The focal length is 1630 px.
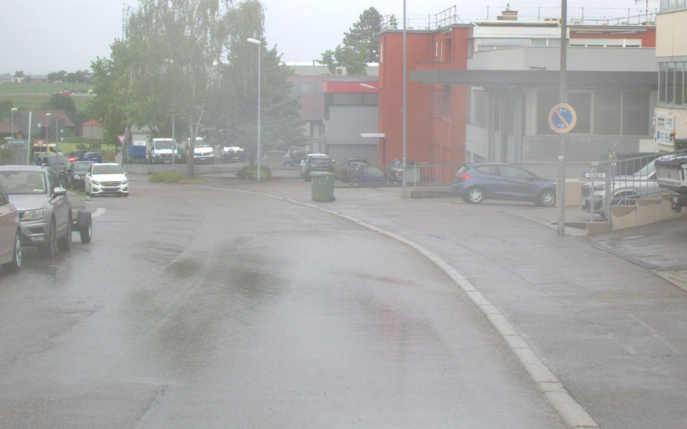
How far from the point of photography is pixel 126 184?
75.6 metres

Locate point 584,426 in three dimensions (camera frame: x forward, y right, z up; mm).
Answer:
(9795, 1443, -1262)

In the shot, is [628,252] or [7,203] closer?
[7,203]

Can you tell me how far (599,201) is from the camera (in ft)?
130

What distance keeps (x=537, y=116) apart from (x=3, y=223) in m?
50.8

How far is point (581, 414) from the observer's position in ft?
33.2

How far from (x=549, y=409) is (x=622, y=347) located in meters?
3.14

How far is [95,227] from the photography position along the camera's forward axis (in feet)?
114

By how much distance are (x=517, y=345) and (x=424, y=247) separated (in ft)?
51.0

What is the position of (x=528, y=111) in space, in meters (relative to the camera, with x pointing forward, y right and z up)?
(74.13, 8.39, 4.64)

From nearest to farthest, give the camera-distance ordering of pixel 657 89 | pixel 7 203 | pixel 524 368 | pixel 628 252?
1. pixel 524 368
2. pixel 7 203
3. pixel 628 252
4. pixel 657 89

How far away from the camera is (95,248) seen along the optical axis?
3049 cm

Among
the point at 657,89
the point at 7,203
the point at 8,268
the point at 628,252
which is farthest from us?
the point at 657,89

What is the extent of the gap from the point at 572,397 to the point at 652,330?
3.73m

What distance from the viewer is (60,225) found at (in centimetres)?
2798

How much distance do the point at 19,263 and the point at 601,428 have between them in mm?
16417

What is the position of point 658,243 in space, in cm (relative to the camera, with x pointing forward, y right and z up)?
(2891, 558, -51)

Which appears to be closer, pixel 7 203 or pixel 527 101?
pixel 7 203

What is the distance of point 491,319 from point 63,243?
1340 cm

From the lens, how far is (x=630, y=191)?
3889cm

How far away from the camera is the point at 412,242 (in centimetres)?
3121

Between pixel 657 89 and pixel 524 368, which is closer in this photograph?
pixel 524 368

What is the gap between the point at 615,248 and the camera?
28791 millimetres
